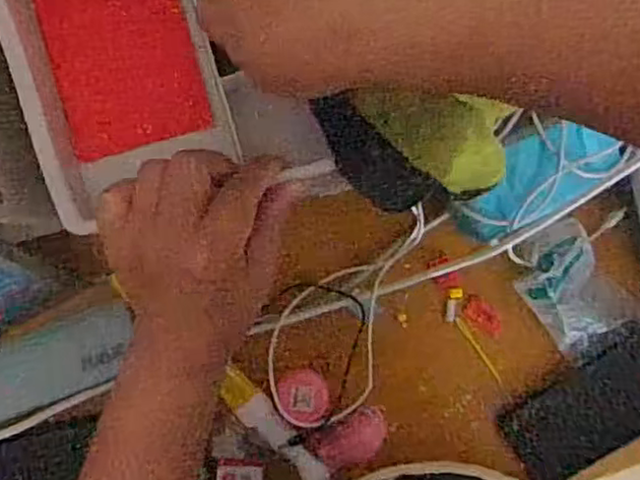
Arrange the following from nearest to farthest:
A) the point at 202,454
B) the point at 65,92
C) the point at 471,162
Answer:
the point at 65,92
the point at 471,162
the point at 202,454

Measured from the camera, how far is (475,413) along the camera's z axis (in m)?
0.61

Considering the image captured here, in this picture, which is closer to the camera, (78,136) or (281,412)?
(78,136)

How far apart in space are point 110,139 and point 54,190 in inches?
1.93

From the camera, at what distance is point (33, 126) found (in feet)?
1.05

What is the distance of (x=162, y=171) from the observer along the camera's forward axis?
1.070 feet

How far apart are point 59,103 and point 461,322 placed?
0.40 meters

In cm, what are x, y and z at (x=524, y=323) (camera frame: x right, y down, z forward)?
(18.5, 7.5, 60.8)

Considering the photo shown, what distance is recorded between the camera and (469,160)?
426 millimetres

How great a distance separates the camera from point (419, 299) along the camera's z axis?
1.978ft

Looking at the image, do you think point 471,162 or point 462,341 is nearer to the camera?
point 471,162

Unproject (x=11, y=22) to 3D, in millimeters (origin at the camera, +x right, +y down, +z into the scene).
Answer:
(-151, -107, 310)

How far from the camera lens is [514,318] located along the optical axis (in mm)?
609

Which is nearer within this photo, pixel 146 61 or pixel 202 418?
pixel 146 61

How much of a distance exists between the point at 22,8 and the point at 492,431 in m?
0.51

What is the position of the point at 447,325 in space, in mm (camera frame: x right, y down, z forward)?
(116, 77, 609)

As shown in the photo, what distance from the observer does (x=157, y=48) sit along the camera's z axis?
14.31 inches

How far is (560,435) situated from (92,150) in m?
0.48

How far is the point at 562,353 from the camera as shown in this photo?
60.1 centimetres

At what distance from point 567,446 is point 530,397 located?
5.4cm

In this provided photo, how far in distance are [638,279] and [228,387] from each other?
38.3 cm

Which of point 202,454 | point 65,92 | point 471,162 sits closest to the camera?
point 65,92

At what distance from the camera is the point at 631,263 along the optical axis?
2.018 ft
